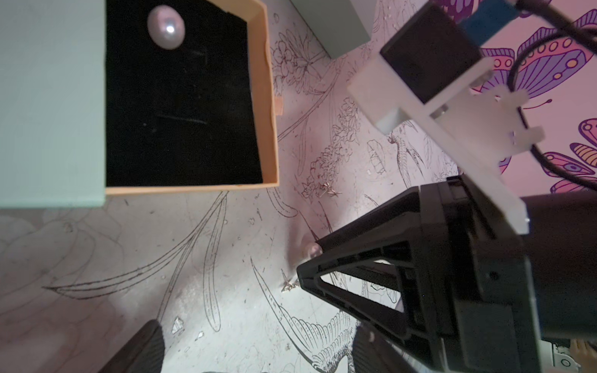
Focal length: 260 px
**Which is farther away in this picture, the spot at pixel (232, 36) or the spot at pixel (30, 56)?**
the spot at pixel (232, 36)

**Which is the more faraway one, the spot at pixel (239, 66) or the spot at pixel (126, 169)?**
the spot at pixel (239, 66)

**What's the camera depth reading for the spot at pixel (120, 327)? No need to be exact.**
9 centimeters

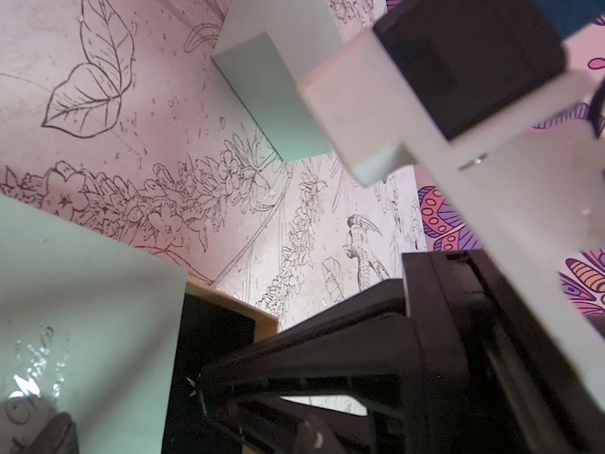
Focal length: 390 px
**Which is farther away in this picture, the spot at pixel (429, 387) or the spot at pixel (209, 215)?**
the spot at pixel (209, 215)

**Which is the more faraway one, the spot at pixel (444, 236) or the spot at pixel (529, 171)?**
the spot at pixel (444, 236)

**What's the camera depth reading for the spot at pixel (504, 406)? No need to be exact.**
10 centimeters

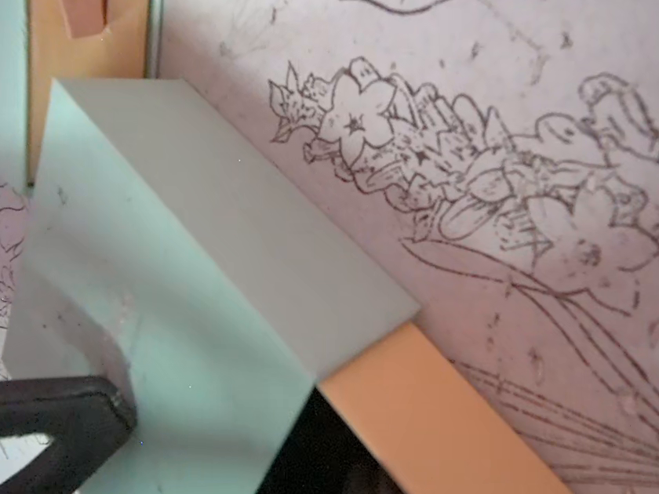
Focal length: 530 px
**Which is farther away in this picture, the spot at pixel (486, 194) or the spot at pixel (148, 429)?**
the spot at pixel (148, 429)

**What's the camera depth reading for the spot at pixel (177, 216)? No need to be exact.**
11 centimeters

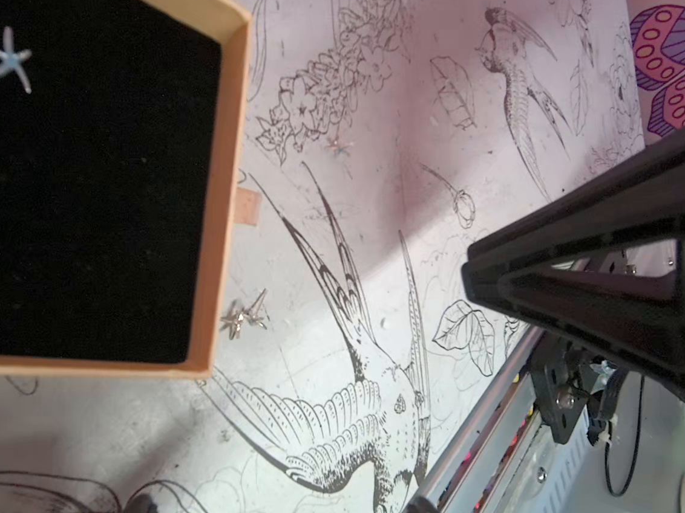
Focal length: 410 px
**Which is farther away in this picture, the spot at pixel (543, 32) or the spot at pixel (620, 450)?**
the spot at pixel (620, 450)

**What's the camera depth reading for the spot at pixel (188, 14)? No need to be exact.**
10 centimeters

